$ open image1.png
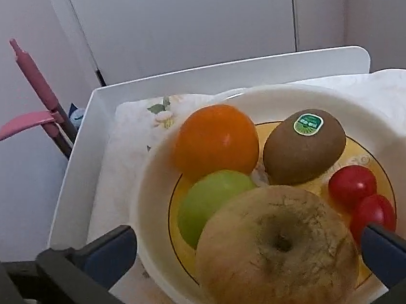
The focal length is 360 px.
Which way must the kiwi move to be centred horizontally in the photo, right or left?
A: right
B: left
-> B
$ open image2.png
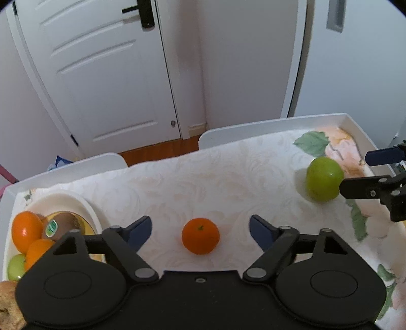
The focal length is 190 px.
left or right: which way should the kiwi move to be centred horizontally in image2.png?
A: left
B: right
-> B
